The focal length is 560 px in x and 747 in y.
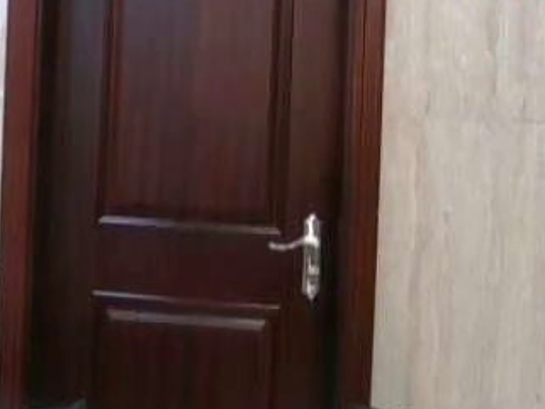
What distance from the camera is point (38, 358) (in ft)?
4.053

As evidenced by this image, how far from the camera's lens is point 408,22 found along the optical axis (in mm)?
1291

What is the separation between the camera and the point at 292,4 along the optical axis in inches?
53.76

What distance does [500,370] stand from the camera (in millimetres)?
1273

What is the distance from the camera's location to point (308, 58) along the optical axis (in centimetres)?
136.3

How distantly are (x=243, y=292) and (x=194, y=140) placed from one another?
11.92 inches

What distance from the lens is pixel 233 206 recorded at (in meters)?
1.335

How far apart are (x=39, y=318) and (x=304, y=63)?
78.6 cm

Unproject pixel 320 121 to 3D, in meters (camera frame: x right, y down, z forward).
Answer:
(0.109, -0.149, 1.359)

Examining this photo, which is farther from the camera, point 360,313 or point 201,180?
point 201,180

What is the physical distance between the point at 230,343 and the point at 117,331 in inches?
10.81

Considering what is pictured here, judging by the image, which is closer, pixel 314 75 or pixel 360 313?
pixel 360 313

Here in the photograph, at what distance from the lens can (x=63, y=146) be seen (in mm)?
1303

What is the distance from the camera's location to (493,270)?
1281 millimetres

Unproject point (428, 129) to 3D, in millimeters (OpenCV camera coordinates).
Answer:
(339, -122, 1284)

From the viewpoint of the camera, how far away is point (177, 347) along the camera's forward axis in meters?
1.309

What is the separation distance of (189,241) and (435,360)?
591mm

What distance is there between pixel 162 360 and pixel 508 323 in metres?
0.783

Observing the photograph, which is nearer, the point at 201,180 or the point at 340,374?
the point at 340,374

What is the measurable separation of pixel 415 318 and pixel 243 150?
1.590ft

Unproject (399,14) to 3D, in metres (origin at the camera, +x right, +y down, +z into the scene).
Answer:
(0.277, -0.316, 1.290)
